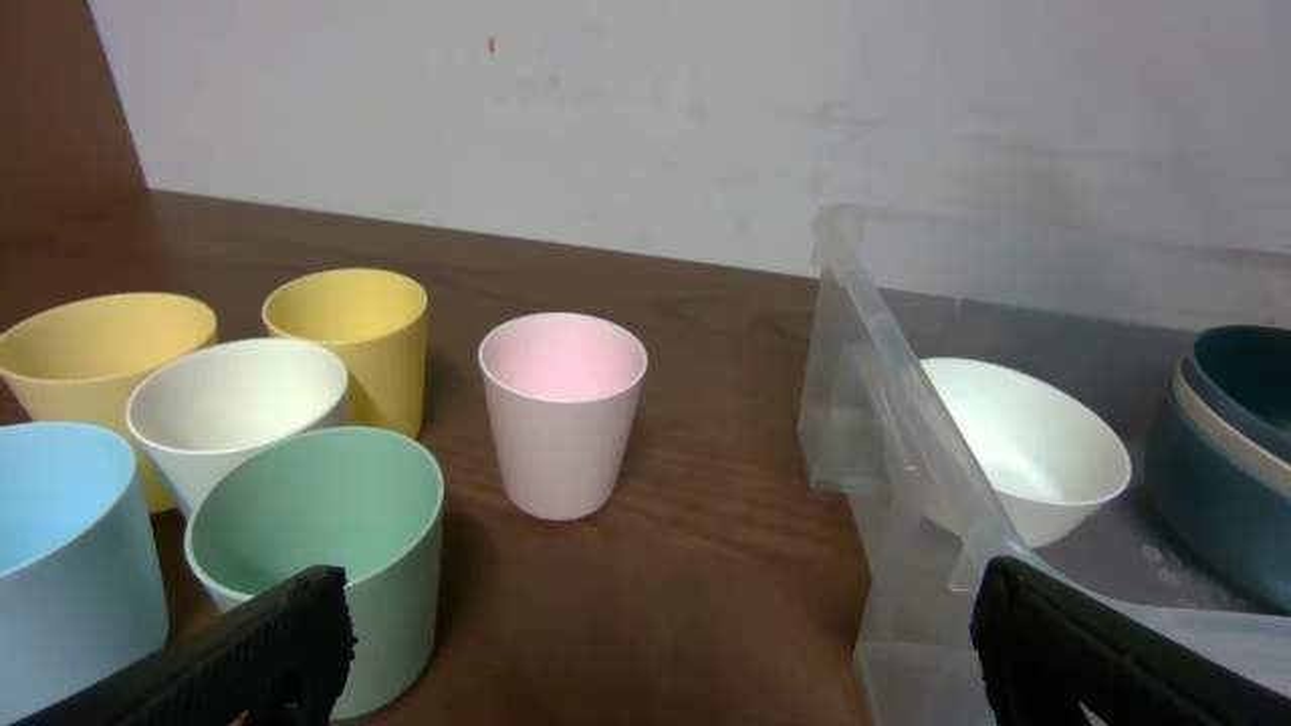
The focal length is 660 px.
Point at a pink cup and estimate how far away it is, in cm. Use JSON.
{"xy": [561, 359], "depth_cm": 34.2}
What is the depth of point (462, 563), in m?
0.30
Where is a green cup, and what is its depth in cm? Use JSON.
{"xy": [329, 501], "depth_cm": 25.4}
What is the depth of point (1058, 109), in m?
0.51
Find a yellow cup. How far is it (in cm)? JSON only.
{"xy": [83, 351], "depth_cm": 30.2}
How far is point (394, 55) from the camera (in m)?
0.56
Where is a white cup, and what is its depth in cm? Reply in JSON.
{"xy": [253, 392], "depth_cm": 29.1}
